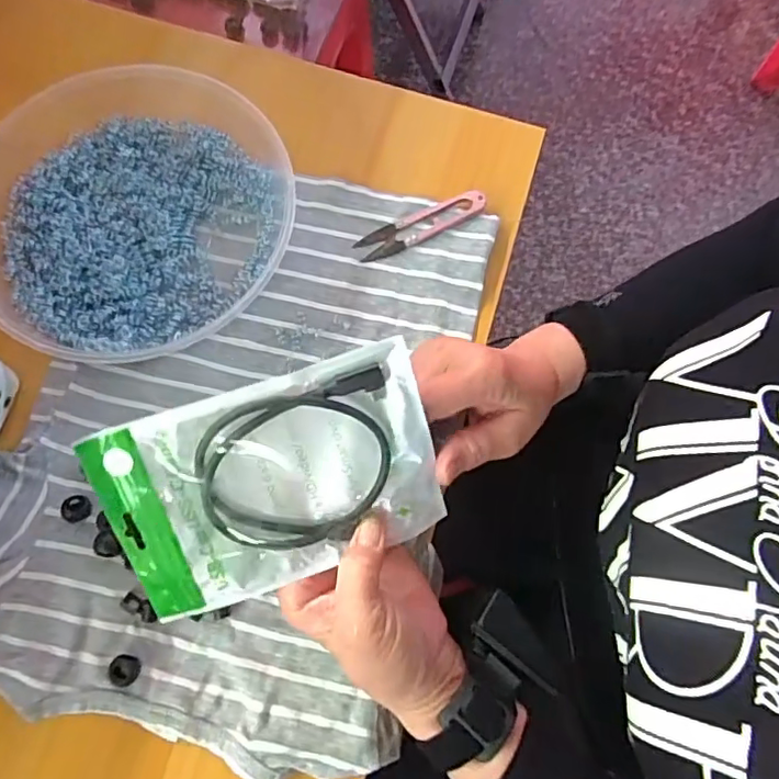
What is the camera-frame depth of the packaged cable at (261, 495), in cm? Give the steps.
Edge pixels: (111, 530), (429, 426)
Physical size parallel to the image plane ≈ 17.9 cm
Apparent size = √((429 - 111)² + (530 - 426)²) = 335 px
Focal length ≈ 610 px
Distance from the camera = focal length · physical size / apparent size = 610 · 17.9 / 335 = 32.6 cm
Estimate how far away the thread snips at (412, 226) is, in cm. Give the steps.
Edge pixels: (354, 249), (484, 195)
Physical size parallel to the image plane ≈ 10.5 cm
Apparent size = √((484 - 354)² + (249 - 195)²) = 141 px
Distance from the camera = focal length · physical size / apparent size = 610 · 10.5 / 141 = 45.4 cm
